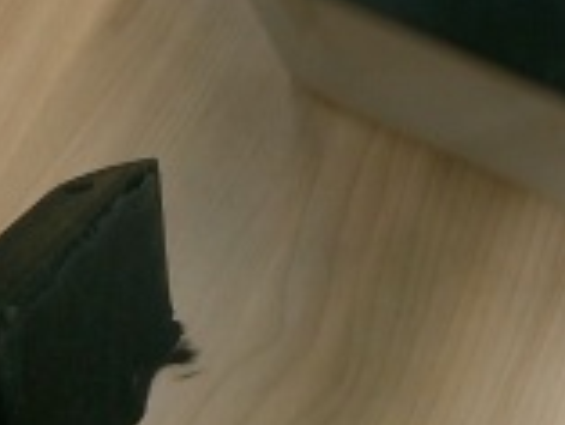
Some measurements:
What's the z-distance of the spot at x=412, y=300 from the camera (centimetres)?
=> 25.6
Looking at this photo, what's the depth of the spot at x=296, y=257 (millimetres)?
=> 267
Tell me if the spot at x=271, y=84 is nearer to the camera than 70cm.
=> Yes.
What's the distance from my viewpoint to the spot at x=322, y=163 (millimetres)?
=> 272
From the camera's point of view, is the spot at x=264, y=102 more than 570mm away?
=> No.
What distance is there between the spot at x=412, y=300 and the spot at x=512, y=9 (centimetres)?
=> 15.5
